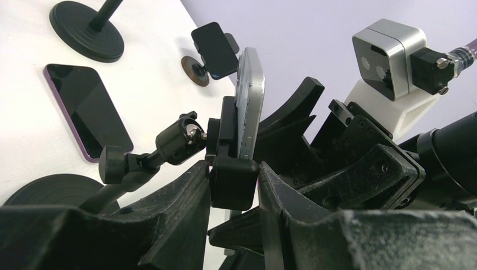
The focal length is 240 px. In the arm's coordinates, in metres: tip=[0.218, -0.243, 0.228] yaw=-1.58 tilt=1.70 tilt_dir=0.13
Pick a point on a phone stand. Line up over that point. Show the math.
Phone stand: at (83, 27)
Where the gripper would land: (73, 262)
Offset right in the image ≈ -0.163 m, ignoring height (the point only appears right of the landing spot because of the viewpoint)
Offset up in the image ≈ 0.307 m
Image right, in the arm's axes = (cos(yaw), sin(yaw)) = (cos(-1.58), sin(-1.58)) = (-0.009, -1.000)
Image up, in the arm's axes = (-sin(yaw), cos(yaw)) = (1.000, -0.009)
Move = offset right × image right + offset up × image up = -0.163 × (-0.009, -1.000) + 0.307 × (1.000, -0.009) = (0.308, 0.160) m
Goal = tip + move = (0.218, -0.243) + (0.308, 0.160) = (0.526, -0.083) m
Distance to move = √(0.308² + 0.160²) = 0.347 m
Lined up to begin with (within 0.02 m)? 0.347 ≥ 0.02, so no
